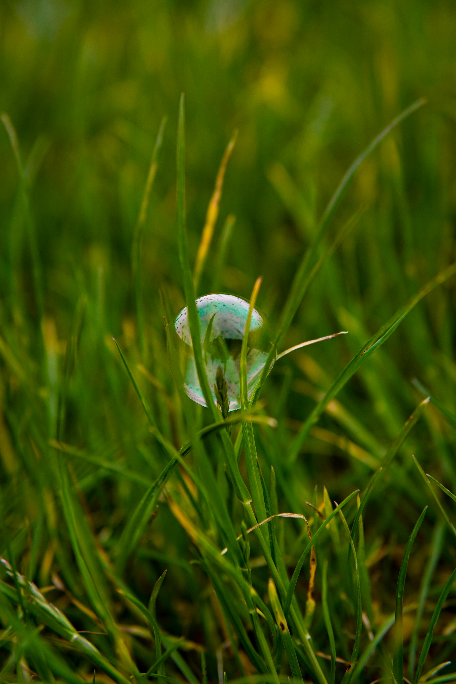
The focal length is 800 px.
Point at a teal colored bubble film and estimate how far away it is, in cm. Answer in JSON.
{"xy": [220, 346], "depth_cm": 23.7}
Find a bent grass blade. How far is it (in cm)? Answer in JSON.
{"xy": [323, 223], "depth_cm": 25.8}
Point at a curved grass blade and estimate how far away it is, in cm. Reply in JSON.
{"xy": [194, 312], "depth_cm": 21.7}
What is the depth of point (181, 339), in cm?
23.6
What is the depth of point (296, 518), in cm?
30.2
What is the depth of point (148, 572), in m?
0.297
